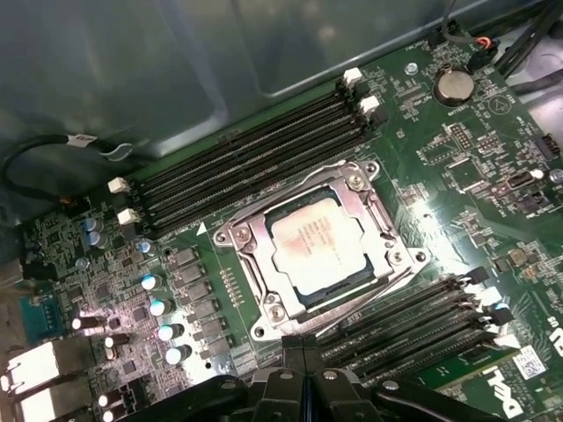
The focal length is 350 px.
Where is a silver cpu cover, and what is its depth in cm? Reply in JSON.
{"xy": [319, 243], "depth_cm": 18.5}
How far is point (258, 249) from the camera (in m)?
0.189
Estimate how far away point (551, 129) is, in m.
0.208
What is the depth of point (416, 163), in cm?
19.8
